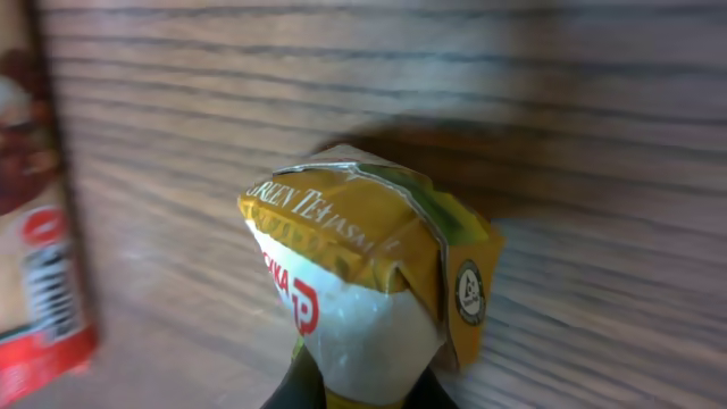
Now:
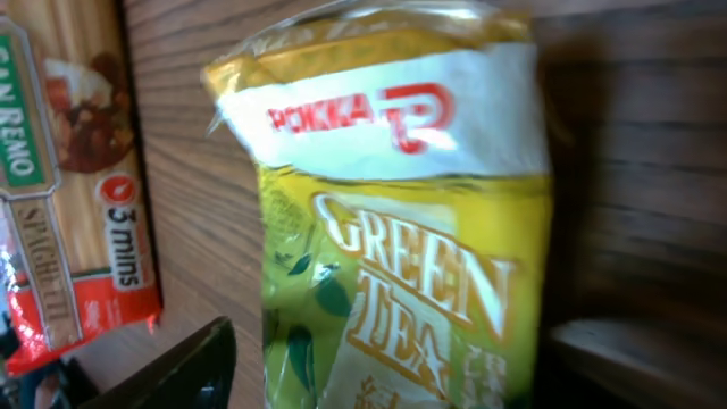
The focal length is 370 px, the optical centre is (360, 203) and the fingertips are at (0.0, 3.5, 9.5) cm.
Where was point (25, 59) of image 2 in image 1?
out of view
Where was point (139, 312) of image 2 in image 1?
[77, 360]
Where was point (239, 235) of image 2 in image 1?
[246, 280]
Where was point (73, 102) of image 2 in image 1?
out of view
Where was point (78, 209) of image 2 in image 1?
out of view
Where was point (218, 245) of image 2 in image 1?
[211, 287]
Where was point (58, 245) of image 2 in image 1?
out of view
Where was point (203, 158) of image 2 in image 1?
[191, 195]
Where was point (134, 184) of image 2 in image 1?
[64, 216]
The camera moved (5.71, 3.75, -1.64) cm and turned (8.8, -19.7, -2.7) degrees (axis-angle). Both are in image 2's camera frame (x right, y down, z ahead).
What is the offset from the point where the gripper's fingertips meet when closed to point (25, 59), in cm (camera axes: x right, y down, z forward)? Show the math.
Match in image 1: out of view, so can't triangulate
Depth ≈ 15.4 cm
Right of the camera ≈ -14.1 cm
Down from the camera ≈ -6.0 cm
From the fingertips = (right, down, depth) - fingertips = (-14.1, -6.0, 15.4) - (0.0, 3.5, 9.5) = (-14.1, -9.5, 5.9) cm
Between the fingers? no
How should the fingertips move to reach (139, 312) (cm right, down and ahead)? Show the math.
Match in image 1: (77, 360)
Lens distortion: small
Corrected for the turn = (77, 360) rotated by (-8.8, 19.7, 2.7) degrees = (223, 387)
Shift in x = 223 - 139 = 84 px
Pixels from centre = 223 - 360 = -137 px
Depth = (focal length × move right - pixels from centre × move ahead) / shift = (370 × 5.71 - (-137) × (-1.64)) / 84 = (2112.7 - 224.68) / 84 = 1888.02 / 84 = 22.5 cm
Right of the camera ≈ -13.6 cm
Down from the camera ≈ 6.7 cm
From the fingertips = (right, down, depth) - fingertips = (-13.6, 6.7, 22.5) - (0.0, 3.5, 9.5) = (-13.6, 3.2, 13.0) cm
Between the fingers? no
